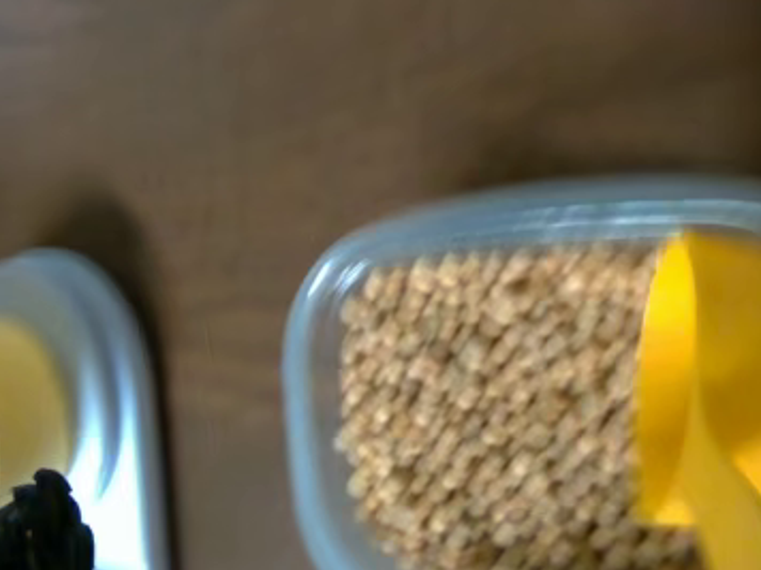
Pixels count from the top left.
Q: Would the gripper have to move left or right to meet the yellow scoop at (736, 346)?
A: right
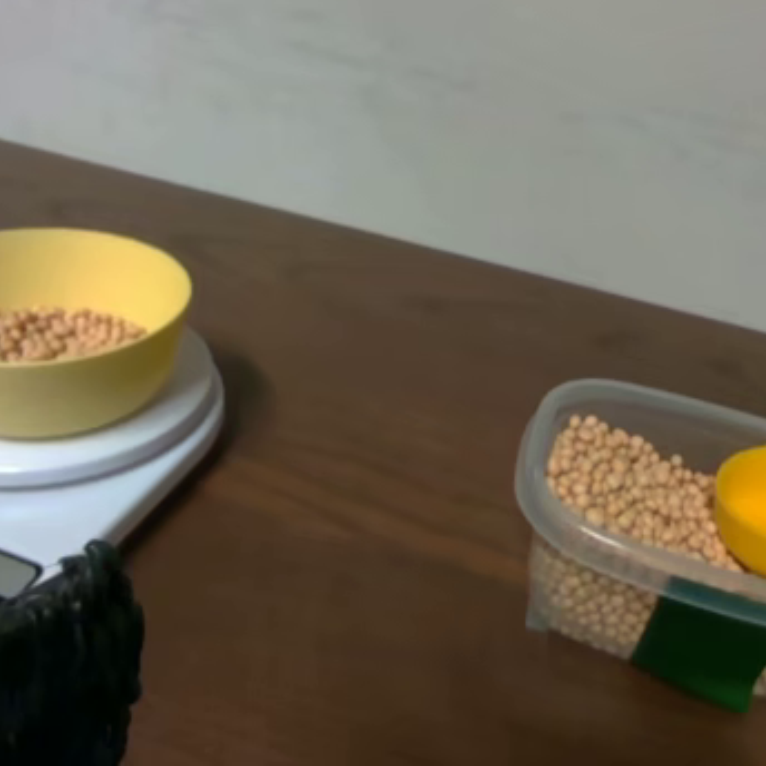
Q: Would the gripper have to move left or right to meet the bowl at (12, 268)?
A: left
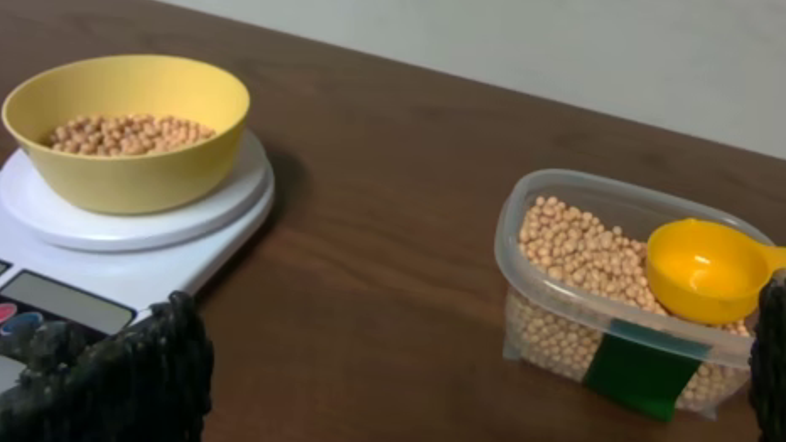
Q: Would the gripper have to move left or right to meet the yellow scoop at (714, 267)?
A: right
